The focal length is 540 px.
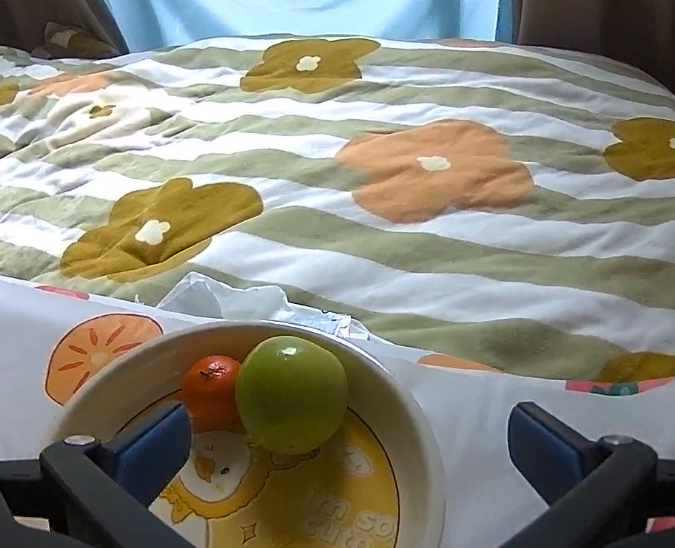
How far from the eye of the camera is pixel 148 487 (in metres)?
0.107

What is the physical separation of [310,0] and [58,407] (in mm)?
1404

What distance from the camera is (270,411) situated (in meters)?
0.246

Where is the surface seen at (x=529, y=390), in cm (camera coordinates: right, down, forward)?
(10.7, 6.5, 29.0)

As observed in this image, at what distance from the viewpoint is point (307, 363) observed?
249 mm

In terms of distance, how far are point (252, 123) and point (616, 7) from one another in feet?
2.968

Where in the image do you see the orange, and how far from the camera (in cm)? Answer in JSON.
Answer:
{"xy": [211, 390], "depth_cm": 27.0}

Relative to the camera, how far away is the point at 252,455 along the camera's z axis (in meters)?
0.269

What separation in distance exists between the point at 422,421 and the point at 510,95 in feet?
2.708

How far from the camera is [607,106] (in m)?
0.892

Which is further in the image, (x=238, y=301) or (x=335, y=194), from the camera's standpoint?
(x=335, y=194)

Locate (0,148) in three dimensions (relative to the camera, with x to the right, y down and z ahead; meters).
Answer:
(-0.736, -0.275, 1.022)

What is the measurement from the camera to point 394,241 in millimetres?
677

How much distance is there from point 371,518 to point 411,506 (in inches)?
0.82

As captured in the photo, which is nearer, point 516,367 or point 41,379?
point 41,379

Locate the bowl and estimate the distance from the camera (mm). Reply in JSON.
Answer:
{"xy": [424, 438], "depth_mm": 235}

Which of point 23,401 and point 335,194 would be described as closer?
point 23,401

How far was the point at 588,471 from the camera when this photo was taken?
0.305ft

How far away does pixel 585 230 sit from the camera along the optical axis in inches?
25.62
